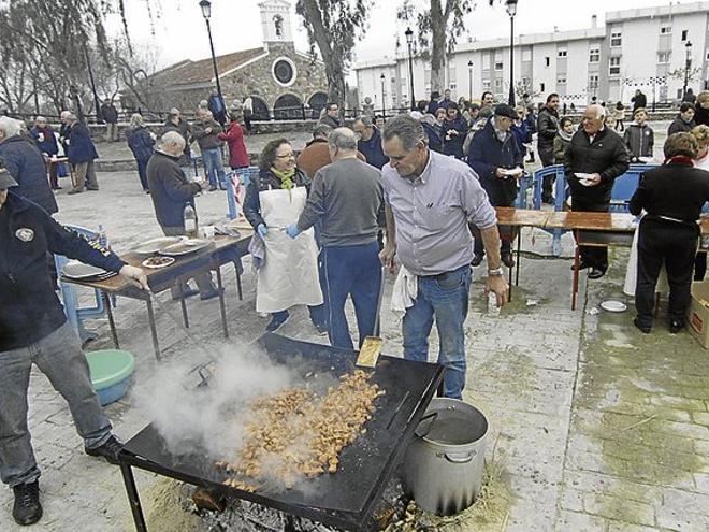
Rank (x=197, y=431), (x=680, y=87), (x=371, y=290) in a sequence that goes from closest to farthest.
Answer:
(x=197, y=431) < (x=371, y=290) < (x=680, y=87)

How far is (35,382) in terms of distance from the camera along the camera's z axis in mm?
4441

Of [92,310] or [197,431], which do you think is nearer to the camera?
[197,431]

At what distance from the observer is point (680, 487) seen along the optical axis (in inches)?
107

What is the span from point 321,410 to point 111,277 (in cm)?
246

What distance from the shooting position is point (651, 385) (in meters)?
3.70

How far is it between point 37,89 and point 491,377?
3233 cm

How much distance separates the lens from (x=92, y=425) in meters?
3.11

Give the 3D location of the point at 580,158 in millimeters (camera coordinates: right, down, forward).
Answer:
(2502, -1188, 5555)

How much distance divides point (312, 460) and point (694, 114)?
8432mm

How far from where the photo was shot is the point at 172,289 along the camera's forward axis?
619 cm

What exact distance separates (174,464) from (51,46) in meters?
24.1

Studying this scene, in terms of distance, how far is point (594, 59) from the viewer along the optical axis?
161ft

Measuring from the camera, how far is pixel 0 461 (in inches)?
114

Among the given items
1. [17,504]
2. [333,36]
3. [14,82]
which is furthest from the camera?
[14,82]

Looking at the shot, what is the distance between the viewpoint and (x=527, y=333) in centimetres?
468

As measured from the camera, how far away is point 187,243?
4760 mm

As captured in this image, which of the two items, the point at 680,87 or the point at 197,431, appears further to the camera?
the point at 680,87

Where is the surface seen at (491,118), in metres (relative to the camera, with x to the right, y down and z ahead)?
(1.63, -1.75, 6.05)

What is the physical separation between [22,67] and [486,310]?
29823mm

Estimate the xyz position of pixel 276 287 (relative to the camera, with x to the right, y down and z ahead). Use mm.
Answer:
(-710, 198, 4813)

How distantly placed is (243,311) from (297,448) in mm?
3657
